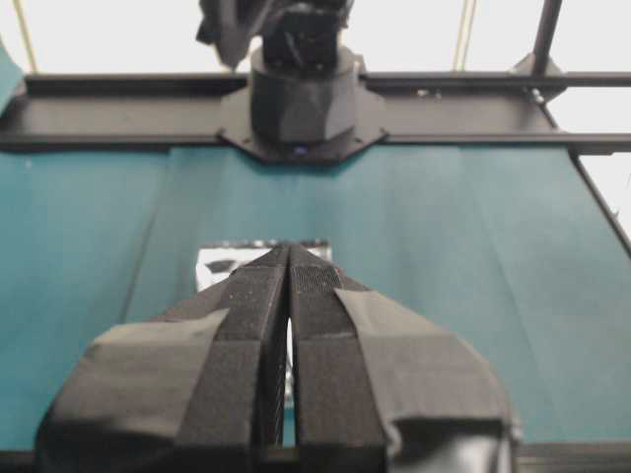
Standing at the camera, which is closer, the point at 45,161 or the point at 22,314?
the point at 22,314

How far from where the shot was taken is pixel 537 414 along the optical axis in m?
0.436

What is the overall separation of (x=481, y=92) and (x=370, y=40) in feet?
2.263

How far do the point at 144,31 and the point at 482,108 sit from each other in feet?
3.233

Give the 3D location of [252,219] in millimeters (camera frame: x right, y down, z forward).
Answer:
(-51, -13, 621)

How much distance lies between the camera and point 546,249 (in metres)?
0.581

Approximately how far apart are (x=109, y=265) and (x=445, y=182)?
35.2 cm

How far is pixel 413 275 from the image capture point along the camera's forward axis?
55.3 centimetres

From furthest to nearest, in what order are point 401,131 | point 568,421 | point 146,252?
point 401,131
point 146,252
point 568,421

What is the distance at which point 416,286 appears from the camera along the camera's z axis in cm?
54.2

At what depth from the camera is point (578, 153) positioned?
73.1cm

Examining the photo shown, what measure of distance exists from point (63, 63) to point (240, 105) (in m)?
0.924

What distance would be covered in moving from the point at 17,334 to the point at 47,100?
448mm

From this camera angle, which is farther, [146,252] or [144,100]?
[144,100]

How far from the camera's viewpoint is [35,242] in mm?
598

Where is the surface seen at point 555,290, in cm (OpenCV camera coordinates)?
(21.6, 4.9, 53.7)

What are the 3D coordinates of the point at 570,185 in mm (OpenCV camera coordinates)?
(284, -50, 668)

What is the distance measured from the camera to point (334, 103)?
0.698 meters

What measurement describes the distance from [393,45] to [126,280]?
111.3 cm

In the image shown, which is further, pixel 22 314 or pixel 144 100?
pixel 144 100

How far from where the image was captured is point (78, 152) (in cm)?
73.5

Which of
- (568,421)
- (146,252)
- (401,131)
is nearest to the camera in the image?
(568,421)

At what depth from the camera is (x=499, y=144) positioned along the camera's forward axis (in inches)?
28.85
